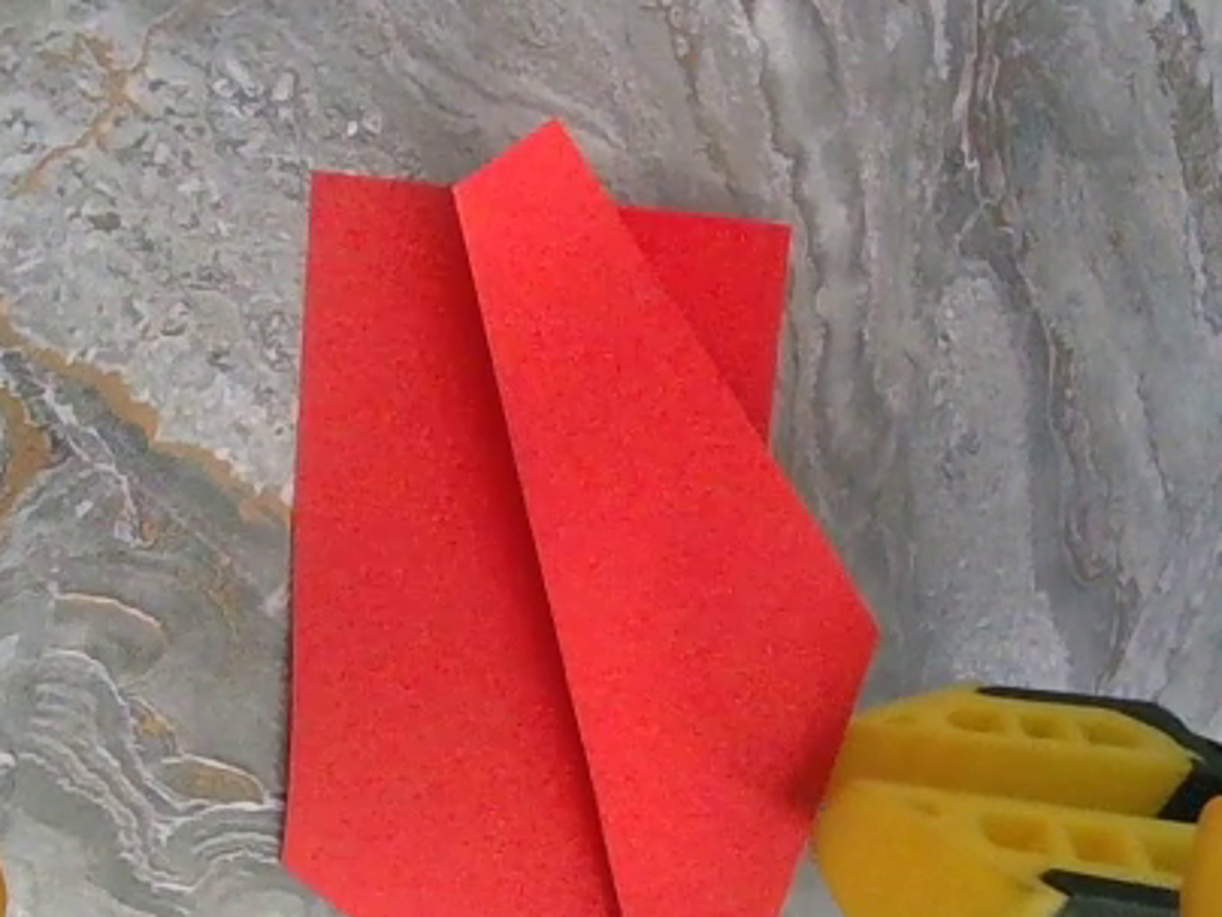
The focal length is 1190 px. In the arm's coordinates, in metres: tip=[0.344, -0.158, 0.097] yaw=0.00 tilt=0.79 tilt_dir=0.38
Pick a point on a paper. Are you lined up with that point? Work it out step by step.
Paper: at (585, 643)
Spot straight below the gripper: (151, 615)
Gap right in the image: about 0.066 m
Gap up in the image: about -0.018 m
Image right, in the arm's axes = (cos(yaw), sin(yaw)) = (cos(0.00), sin(0.00)) = (1.000, 0.000)
Image up, in the arm's axes = (-sin(yaw), cos(yaw)) = (0.000, 1.000)
Move = gap right * image right + gap up * image up = 0.066 * (1.000, 0.000) + (-0.018) * (0.000, 1.000) = (0.066, -0.018) m
New position = tip + move = (0.344, -0.158) + (0.066, -0.018) = (0.410, -0.176) m
Length of the move = sqrt(0.066^2 + (-0.018)^2) = 0.068 m
Lined up (within 0.02 m)? 0.068 >= 0.02, so no
